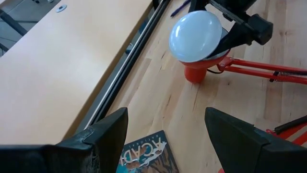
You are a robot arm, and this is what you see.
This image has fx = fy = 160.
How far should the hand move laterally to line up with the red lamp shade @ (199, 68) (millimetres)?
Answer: 78 millimetres to the right.
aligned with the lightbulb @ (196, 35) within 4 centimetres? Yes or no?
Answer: No.
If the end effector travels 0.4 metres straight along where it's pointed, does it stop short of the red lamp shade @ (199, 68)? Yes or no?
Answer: No.
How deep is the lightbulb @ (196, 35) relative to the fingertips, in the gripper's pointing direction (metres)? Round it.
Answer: 0.19 metres.
